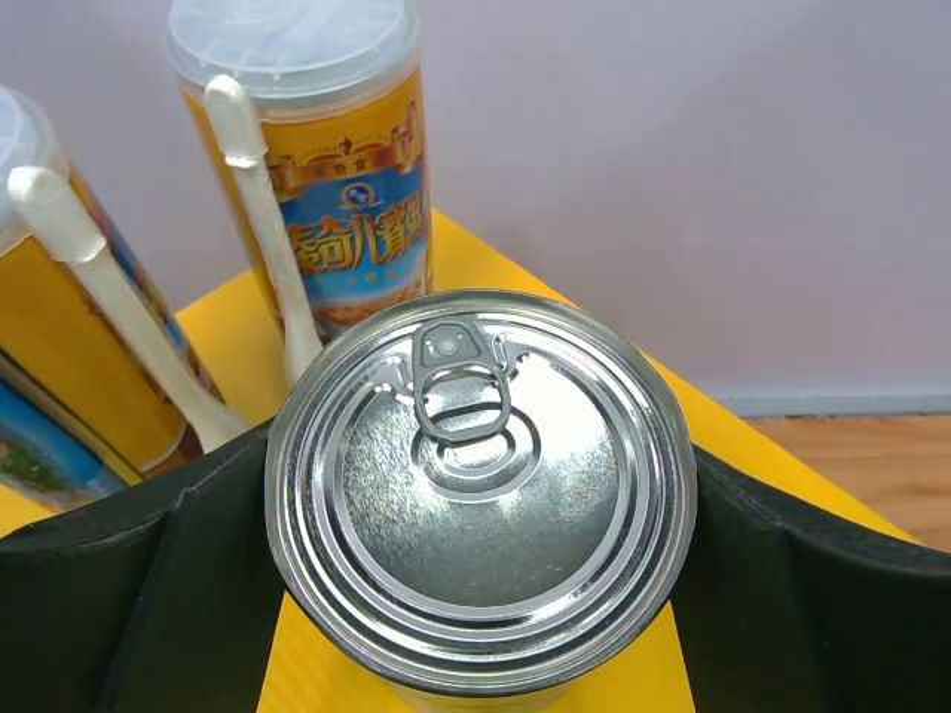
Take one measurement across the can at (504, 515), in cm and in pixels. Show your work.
Actual span ≈ 8.1 cm
Endpoints: (332, 343), (629, 641)
Apparent span = sqrt((629 - 332)^2 + (641 - 343)^2) = 421 px
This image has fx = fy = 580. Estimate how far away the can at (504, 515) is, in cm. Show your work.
Depth = focal length * actual span / apparent span = 580 * 8.1 / 421 = 11.2 cm
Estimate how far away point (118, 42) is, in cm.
32.7
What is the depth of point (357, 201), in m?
0.166
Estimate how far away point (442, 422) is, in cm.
11.3
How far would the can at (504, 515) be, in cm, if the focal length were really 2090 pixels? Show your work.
Depth = focal length * actual span / apparent span = 2090 * 8.1 / 421 = 40.2 cm
